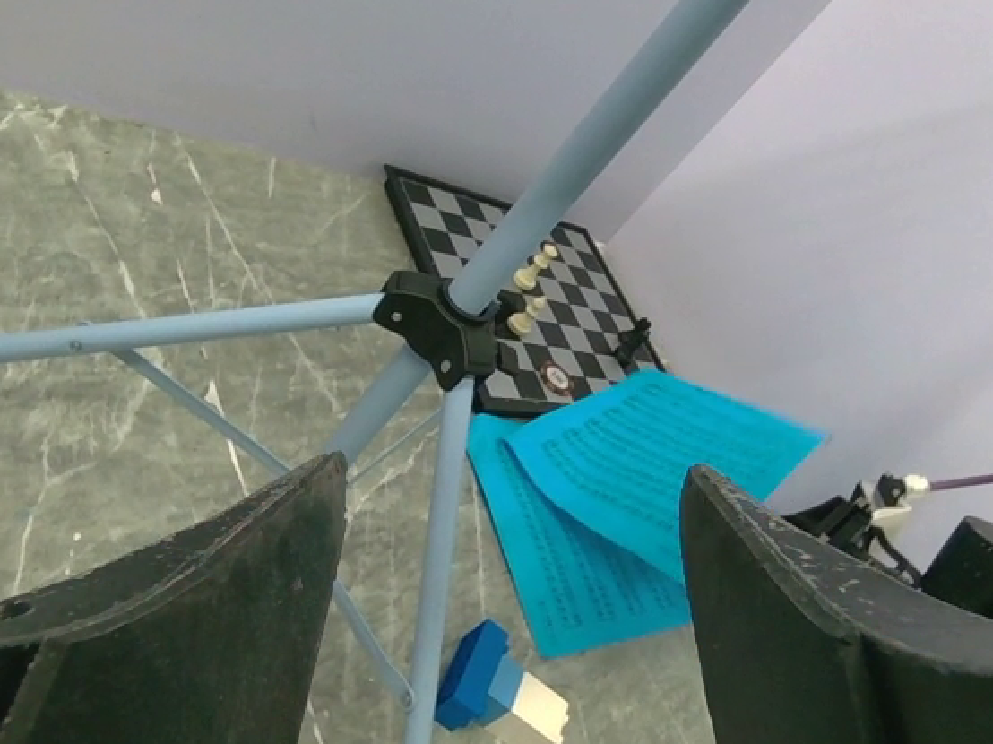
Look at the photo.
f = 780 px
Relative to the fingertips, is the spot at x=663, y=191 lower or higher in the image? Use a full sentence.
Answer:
The spot at x=663, y=191 is higher in the image.
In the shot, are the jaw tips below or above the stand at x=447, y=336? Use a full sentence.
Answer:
The jaw tips appear below the stand at x=447, y=336 in the shot.
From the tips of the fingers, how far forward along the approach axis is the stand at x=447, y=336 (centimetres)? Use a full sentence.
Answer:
To be level with the stand at x=447, y=336, the gripper must still advance 15.2 centimetres.
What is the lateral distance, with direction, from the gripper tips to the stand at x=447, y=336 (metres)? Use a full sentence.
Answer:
Relative to the jaws, the side-to-side position of the stand at x=447, y=336 is 0.038 metres left.
